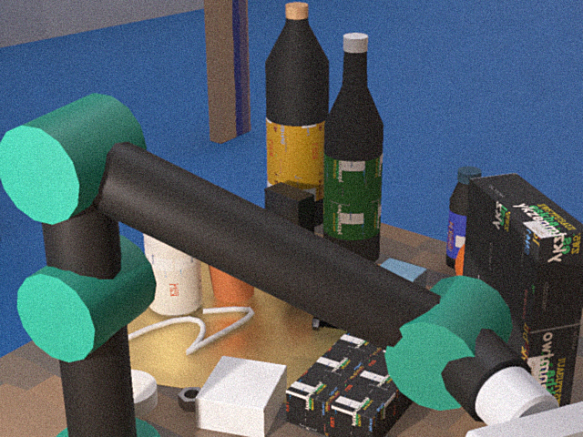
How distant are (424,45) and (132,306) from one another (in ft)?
12.482

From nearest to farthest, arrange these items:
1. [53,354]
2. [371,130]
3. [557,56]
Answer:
[53,354]
[371,130]
[557,56]

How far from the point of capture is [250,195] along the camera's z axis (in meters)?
3.060

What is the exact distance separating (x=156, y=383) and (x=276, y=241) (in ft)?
1.066

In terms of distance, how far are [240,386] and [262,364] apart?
46 mm

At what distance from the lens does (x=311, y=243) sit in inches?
32.93

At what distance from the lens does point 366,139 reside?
1279 mm

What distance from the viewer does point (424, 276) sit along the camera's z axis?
1260mm

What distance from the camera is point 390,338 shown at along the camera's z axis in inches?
33.15

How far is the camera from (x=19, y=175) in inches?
31.90

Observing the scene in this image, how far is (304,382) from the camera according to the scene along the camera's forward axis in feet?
3.416

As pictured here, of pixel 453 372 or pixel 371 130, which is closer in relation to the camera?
pixel 453 372

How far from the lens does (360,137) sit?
127.5cm

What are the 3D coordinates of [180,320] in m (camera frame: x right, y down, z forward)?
(-0.132, 0.121, 1.224)

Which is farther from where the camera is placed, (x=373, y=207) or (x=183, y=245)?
(x=373, y=207)

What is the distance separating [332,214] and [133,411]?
1.566ft

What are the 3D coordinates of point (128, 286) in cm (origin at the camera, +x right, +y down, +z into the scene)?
(-13.9, 5.8, 87.6)
